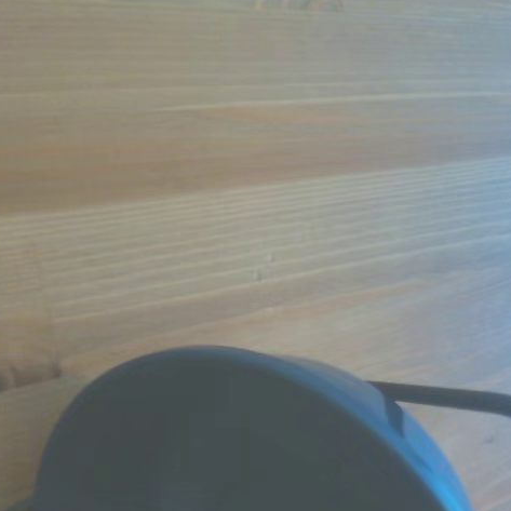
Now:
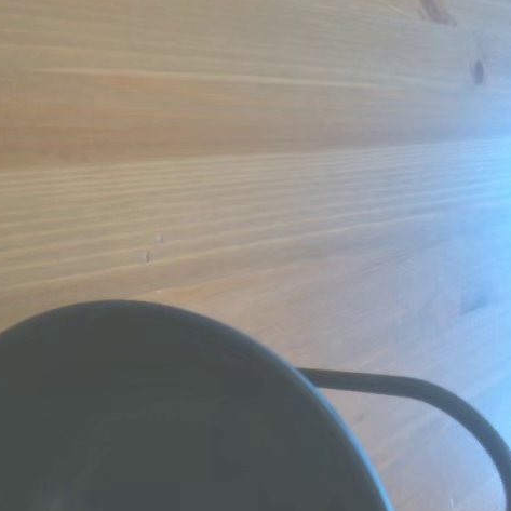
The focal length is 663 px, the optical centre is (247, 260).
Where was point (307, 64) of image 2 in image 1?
[423, 77]
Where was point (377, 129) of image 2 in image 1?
[505, 136]
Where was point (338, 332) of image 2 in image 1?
[463, 349]
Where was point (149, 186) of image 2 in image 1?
[260, 209]
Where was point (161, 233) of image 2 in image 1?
[272, 253]
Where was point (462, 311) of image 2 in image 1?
out of view
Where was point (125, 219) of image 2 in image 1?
[237, 241]
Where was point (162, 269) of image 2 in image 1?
[273, 288]
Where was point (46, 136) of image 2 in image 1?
[164, 169]
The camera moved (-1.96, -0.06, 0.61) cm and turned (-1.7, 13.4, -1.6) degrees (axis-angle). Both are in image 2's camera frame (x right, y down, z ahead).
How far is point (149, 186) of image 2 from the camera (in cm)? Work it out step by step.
In image 1: (260, 209)
Lens distortion: small
Without the rotation = (260, 209) rotated by (1.7, -13.4, 1.6) degrees = (104, 186)
Parallax in x = 104 - 149 = -45 px
Pixels from centre = 104 - 247 = -143 px
Depth = (focal length × move right - pixels from centre × move ahead) / parallax = (663 × (-1.96) - (-143) × 0.61) / (-45) = (-1299.48 - (-87.23)) / (-45) = -1212.25 / (-45) = 26.9 cm
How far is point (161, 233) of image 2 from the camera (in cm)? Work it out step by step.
In image 1: (272, 253)
Lens distortion: small
Without the rotation = (272, 253) rotated by (1.7, -13.4, 1.6) degrees = (116, 231)
Parallax in x = 116 - 161 = -45 px
Pixels from centre = 116 - 247 = -131 px
Depth = (focal length × move right - pixels from centre × move ahead) / parallax = (663 × (-1.96) - (-131) × 0.61) / (-45) = (-1299.48 - (-79.91)) / (-45) = -1219.57 / (-45) = 27.1 cm
